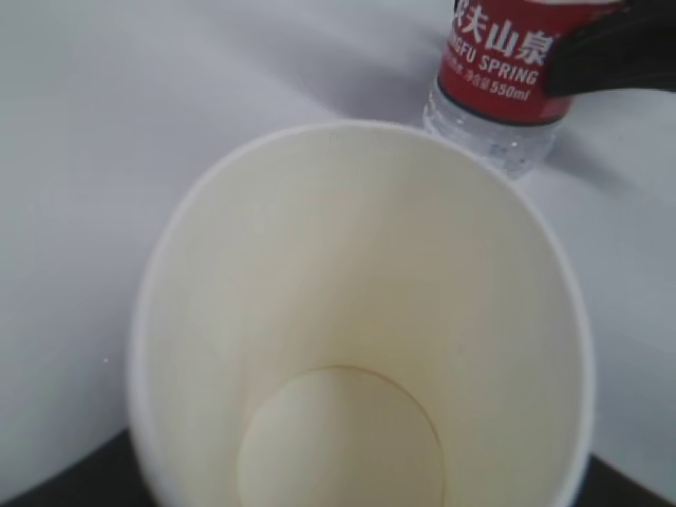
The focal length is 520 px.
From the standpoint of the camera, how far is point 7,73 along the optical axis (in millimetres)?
221

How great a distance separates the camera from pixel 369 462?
14.5 cm

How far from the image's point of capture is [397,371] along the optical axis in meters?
0.154

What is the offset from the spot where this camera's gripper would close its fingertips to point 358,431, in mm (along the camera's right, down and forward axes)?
(3, 23, 29)

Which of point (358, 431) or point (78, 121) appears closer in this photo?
point (358, 431)

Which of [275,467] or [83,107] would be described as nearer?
[275,467]

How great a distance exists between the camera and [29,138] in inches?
7.92

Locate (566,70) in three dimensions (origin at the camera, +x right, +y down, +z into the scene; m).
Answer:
(0.090, -0.068, 0.210)

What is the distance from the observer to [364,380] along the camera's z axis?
0.159 meters

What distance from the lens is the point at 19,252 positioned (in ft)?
0.552

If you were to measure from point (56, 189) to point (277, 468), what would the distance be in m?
0.127

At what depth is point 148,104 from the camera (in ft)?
0.776

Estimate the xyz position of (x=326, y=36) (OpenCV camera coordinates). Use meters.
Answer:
(-0.009, -0.127, 0.326)

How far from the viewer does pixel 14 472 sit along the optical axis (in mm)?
129

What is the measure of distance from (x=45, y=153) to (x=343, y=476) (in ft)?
0.524

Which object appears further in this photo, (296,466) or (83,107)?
(83,107)

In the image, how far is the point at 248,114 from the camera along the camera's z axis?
25.1 cm

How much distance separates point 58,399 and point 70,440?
12mm

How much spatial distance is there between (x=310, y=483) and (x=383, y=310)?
5.0 centimetres

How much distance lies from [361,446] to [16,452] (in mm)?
89

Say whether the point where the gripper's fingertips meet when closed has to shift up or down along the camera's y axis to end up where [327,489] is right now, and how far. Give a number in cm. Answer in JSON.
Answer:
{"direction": "down", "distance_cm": 3.5}

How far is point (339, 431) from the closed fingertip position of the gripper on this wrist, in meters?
0.037

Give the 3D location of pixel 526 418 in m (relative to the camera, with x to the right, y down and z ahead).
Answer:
(0.030, 0.030, 0.086)

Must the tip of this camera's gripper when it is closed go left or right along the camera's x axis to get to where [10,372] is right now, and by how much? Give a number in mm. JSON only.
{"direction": "left", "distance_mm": 93}

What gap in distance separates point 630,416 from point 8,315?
0.678ft

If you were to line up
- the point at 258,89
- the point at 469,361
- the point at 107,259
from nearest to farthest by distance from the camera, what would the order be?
the point at 469,361, the point at 107,259, the point at 258,89

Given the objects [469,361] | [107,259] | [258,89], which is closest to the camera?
[469,361]
